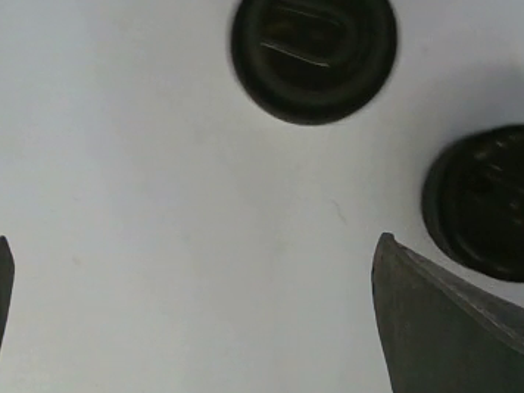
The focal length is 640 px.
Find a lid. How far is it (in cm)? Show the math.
Position in the image: (314, 39)
Opposite edges: (230, 40), (396, 40)
Size in pixels = 396 - 230 = 166 px
True size ~ 8.4 cm
Depth = focal length * true size / size in pixels = 640 * 8.4 / 166 = 32.4 cm
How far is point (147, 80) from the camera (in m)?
0.426
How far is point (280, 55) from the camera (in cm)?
32.1
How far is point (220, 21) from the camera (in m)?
0.425
